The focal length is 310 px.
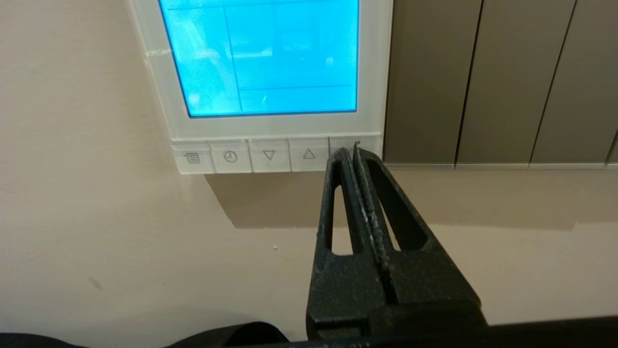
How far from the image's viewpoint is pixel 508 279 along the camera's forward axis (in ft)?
0.57

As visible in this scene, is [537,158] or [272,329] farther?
[272,329]

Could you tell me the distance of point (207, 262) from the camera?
17.5cm

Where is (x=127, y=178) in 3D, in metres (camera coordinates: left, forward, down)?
(0.088, 0.147, 0.001)

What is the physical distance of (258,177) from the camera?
145 mm

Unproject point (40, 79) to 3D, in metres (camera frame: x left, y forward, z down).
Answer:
(0.109, 0.124, -0.039)

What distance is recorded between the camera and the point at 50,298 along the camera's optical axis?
0.644 feet

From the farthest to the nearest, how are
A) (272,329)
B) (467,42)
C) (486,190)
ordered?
1. (272,329)
2. (486,190)
3. (467,42)

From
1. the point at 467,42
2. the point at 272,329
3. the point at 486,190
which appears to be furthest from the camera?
the point at 272,329

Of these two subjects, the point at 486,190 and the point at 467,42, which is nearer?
the point at 467,42

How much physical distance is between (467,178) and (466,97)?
0.05 m

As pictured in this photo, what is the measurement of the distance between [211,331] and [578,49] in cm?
23.1

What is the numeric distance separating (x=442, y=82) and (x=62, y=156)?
6.50 inches

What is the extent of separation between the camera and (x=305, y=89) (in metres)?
0.11

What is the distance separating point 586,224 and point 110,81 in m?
0.23

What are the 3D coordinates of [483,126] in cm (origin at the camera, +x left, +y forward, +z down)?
(-6.2, 11.1, -1.8)

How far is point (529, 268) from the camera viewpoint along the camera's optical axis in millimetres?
170

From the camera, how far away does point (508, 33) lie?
9.7cm

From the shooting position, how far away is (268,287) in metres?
0.18

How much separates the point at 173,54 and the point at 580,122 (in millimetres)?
143

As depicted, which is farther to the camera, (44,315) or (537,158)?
(44,315)

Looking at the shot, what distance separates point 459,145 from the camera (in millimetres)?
115

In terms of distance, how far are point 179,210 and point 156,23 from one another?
9.0 centimetres
